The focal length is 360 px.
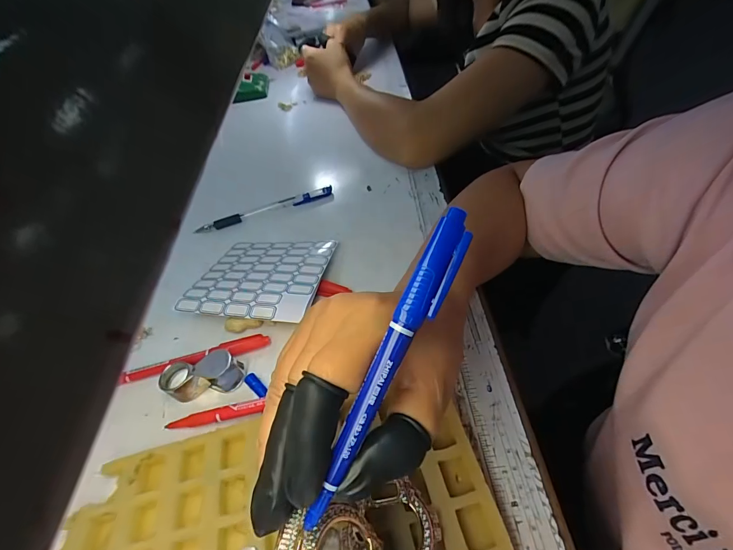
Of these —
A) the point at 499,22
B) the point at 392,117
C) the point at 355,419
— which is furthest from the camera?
the point at 499,22

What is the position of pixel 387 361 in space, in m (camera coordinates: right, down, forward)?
(0.008, 0.032, 0.132)

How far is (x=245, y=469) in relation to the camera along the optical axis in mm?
225

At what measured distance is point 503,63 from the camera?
42.8cm

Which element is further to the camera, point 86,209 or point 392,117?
point 86,209

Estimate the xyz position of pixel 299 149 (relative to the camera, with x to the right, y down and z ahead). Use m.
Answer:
(-0.129, -0.242, 0.693)

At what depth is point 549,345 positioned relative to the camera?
568 mm

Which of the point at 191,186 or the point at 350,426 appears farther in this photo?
the point at 191,186

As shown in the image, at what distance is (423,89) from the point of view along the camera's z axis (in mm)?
1086

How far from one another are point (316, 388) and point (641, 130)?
0.27 metres

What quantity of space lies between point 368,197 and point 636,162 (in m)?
0.26

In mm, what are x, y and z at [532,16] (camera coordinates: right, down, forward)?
(200, -311, 432)

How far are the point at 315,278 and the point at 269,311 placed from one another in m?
0.05

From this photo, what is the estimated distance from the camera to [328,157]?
0.70 meters

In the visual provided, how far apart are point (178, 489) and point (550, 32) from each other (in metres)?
0.59

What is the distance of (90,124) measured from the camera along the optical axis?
59.5cm

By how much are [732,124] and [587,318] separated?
1.357 feet

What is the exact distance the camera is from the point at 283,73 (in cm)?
72.3

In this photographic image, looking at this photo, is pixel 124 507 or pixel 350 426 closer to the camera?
pixel 350 426

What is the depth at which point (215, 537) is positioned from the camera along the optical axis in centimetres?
20.0

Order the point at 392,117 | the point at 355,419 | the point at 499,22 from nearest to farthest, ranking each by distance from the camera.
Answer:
1. the point at 355,419
2. the point at 392,117
3. the point at 499,22

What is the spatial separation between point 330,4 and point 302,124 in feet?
2.54

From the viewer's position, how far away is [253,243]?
14.97 inches
